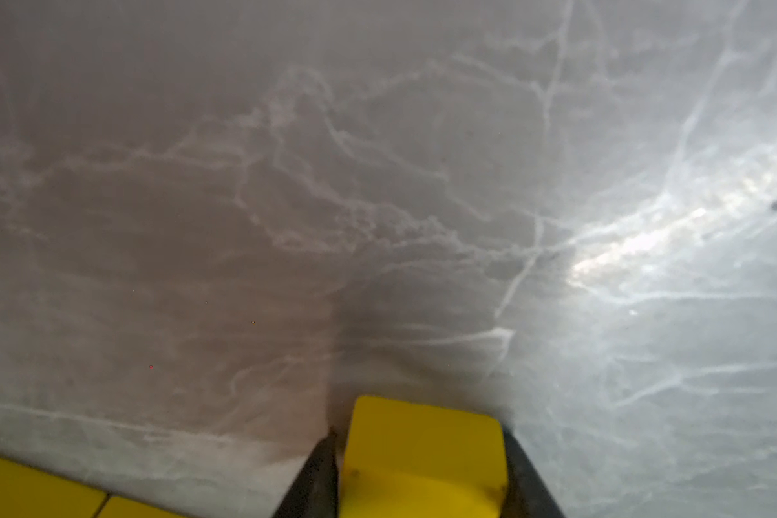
The photo places the yellow block located at (417, 506) at a depth of 8 cm.
